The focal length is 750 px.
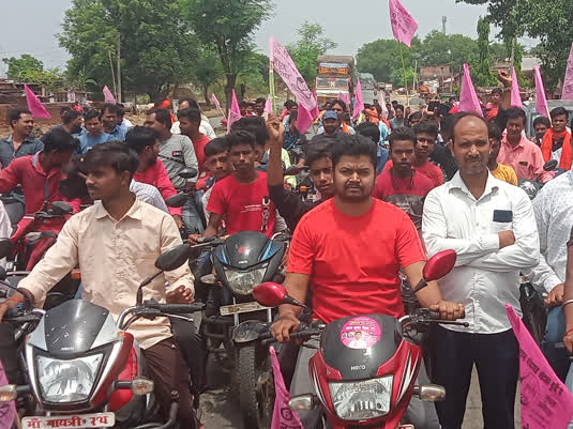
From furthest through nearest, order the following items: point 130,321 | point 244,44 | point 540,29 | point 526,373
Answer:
point 244,44
point 540,29
point 130,321
point 526,373

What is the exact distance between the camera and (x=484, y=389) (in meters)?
3.49

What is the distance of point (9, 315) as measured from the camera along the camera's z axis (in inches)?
129

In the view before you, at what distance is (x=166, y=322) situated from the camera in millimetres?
3714

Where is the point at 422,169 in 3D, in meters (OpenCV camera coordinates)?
(1.08, -0.36, 5.94)

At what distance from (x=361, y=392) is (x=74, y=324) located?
1.17 metres

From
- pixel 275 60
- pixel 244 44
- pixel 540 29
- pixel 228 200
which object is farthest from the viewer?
pixel 244 44

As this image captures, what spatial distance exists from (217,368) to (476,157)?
3.21 metres

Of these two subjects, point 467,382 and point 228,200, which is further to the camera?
point 228,200

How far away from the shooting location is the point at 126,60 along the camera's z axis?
4981 centimetres

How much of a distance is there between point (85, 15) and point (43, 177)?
153 feet

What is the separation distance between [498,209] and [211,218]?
2434 millimetres

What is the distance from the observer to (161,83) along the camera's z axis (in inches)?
1992

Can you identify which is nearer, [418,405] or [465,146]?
[418,405]

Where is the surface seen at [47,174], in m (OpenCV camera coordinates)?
(-1.91, -0.32, 6.05)

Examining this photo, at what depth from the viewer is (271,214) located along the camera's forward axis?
17.4 ft

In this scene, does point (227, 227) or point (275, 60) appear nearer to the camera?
point (227, 227)

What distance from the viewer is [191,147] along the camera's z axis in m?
7.74

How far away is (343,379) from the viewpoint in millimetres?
2540

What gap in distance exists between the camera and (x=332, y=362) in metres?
2.60

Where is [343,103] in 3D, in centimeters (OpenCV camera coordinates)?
(118, -232, 1554)

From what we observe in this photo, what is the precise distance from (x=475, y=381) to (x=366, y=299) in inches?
111

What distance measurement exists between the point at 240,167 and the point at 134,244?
1.65m
